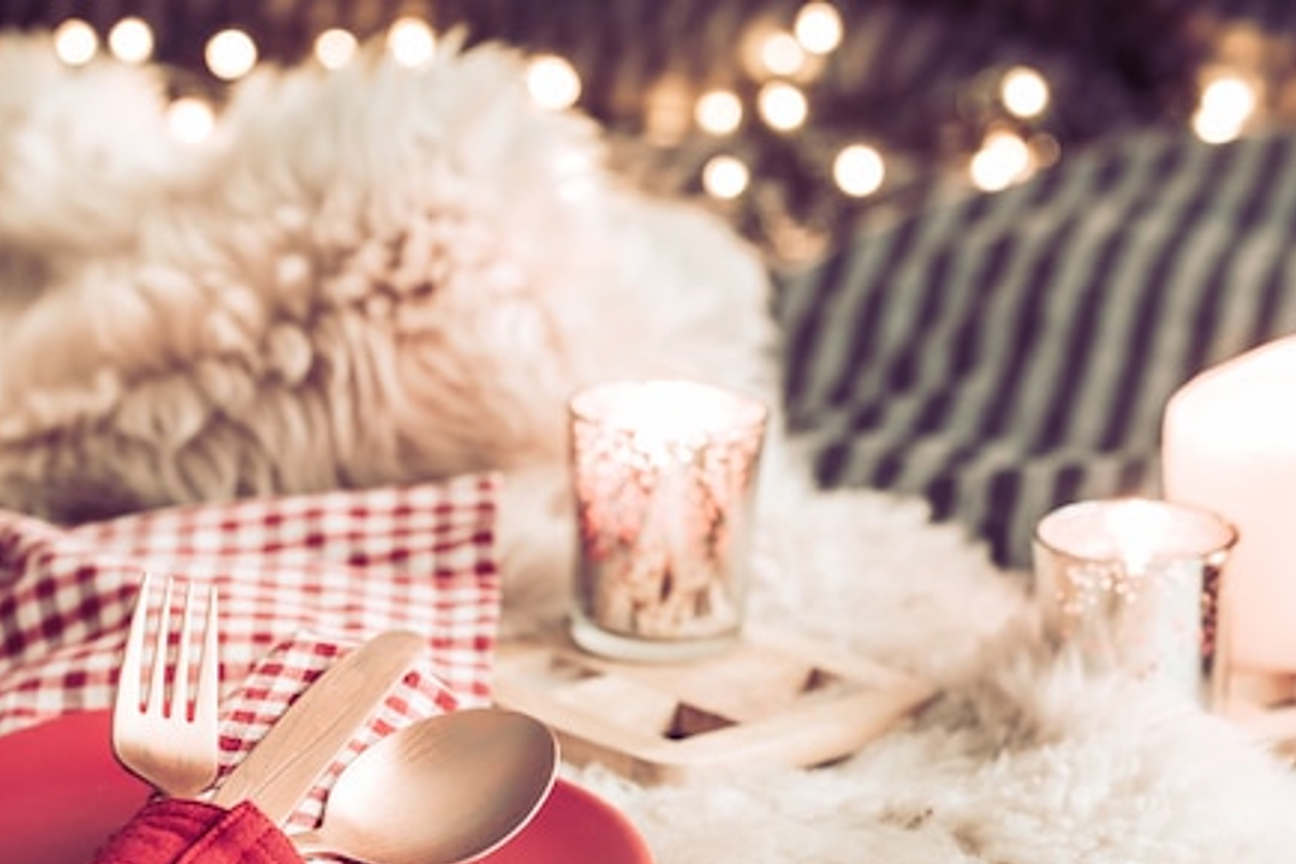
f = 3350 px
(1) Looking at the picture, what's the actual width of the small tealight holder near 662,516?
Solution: around 5.7 cm
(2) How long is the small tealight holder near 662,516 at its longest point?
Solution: around 9.0 cm
